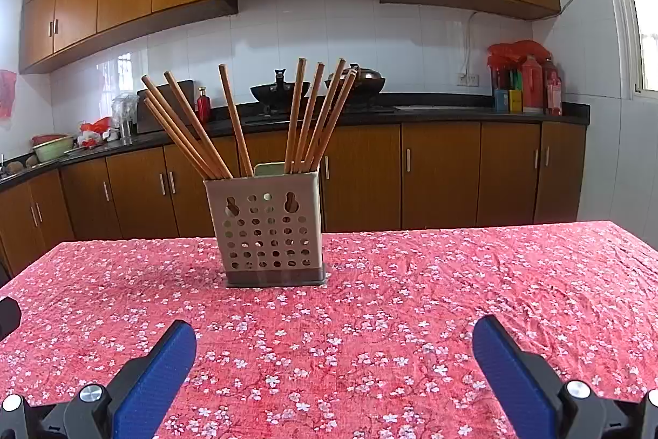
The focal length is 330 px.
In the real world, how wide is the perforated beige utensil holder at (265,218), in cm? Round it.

Around 13 centimetres across.

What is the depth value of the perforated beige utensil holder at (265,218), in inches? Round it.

15 inches.

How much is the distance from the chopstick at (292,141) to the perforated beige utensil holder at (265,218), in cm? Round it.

Around 10 centimetres.

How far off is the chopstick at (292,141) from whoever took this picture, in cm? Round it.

The camera is 34 centimetres from the chopstick at (292,141).

